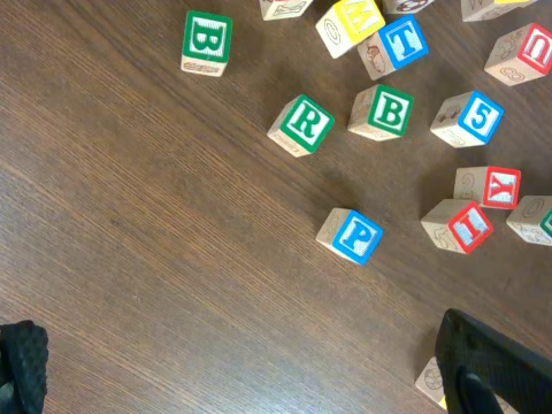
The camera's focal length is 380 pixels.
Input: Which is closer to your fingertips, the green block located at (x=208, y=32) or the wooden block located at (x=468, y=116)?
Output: green block
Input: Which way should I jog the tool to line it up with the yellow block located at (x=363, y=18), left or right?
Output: right
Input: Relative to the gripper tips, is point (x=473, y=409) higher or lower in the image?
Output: lower
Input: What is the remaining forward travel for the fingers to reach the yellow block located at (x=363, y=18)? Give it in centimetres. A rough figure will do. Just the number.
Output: 22
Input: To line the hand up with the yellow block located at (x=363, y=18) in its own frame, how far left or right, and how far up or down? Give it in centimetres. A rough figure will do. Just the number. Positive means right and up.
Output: (9, 8)
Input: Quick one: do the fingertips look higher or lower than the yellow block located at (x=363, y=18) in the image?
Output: lower
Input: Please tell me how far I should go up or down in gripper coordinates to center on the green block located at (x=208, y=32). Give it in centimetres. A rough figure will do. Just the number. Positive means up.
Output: 7
